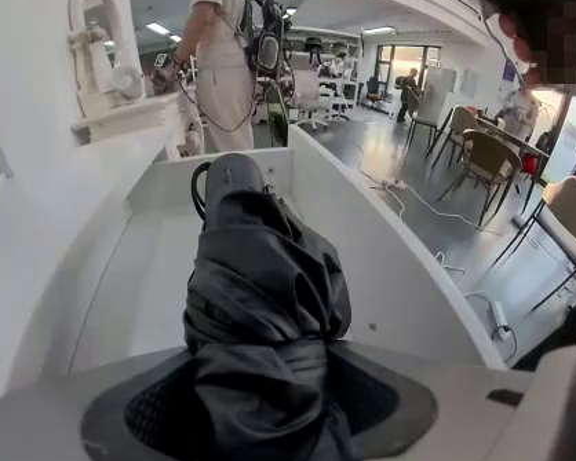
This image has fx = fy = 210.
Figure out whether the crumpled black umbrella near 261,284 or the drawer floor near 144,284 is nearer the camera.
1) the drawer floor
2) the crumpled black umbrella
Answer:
2
